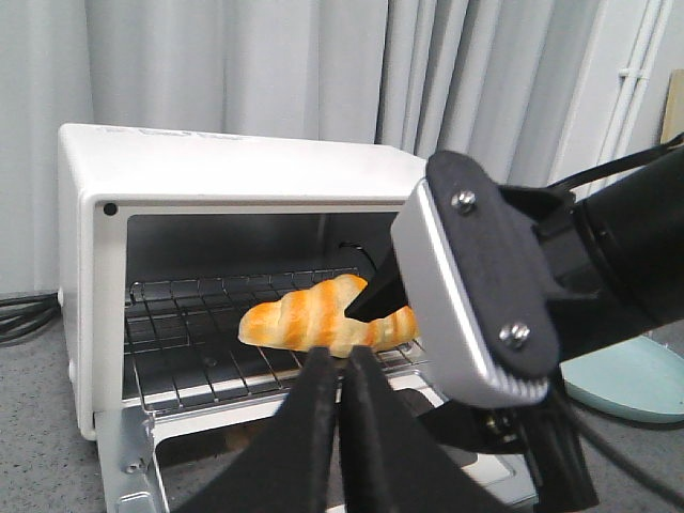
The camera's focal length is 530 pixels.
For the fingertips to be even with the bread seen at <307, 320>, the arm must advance 0.254m.
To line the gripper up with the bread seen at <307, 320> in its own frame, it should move 0.023m left and 0.128m down.
